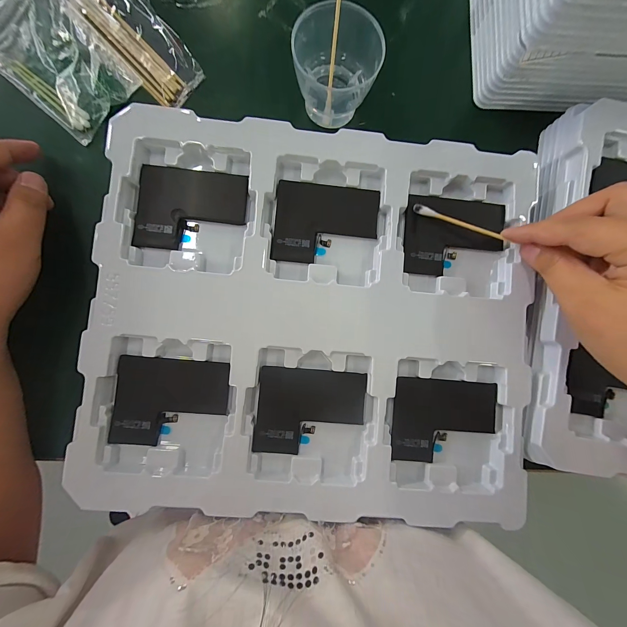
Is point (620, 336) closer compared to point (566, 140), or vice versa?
point (620, 336)

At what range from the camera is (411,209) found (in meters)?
0.206

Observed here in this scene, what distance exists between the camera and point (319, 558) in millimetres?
157

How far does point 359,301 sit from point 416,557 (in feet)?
0.533

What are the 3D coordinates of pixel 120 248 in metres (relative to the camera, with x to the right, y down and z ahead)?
(-0.135, -0.045, 0.188)

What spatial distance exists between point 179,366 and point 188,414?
79 mm

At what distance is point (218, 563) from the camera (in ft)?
0.482

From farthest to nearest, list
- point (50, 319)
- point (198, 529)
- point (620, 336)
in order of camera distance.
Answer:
point (50, 319), point (198, 529), point (620, 336)

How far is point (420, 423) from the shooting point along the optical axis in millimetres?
202

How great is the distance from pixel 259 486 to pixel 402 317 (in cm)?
15.3

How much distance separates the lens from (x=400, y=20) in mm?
238

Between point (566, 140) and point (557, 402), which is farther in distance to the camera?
point (566, 140)

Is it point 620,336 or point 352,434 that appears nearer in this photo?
point 620,336

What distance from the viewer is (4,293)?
0.585 ft

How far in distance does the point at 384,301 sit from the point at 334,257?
0.051 meters

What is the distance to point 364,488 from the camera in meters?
0.187

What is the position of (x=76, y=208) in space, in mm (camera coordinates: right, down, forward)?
(-187, -83, 213)

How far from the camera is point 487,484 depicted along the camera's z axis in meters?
0.199

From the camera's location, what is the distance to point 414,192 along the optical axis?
0.214 metres

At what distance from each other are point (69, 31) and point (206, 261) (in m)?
0.214

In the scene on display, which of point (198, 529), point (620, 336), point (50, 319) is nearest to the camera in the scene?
point (620, 336)

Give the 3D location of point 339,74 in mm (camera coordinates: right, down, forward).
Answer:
(21, -197, 222)

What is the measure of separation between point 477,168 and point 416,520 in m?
0.261
